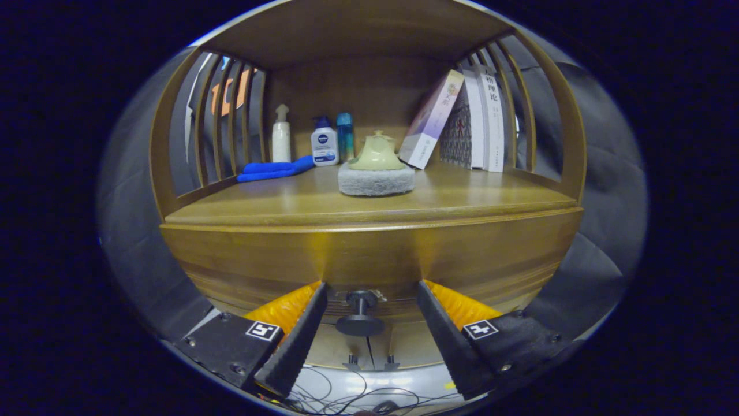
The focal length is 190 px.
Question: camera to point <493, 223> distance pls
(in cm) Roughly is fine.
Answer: Roughly 12 centimetres from the viewpoint.

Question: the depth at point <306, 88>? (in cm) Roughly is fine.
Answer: I'd estimate 36 centimetres.

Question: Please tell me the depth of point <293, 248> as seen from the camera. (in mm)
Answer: 120 millimetres from the camera.

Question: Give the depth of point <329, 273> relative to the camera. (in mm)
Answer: 131 millimetres or so.

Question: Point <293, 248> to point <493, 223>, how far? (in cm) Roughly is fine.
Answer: Straight line: 15 centimetres.

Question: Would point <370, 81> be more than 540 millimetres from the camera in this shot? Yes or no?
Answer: no

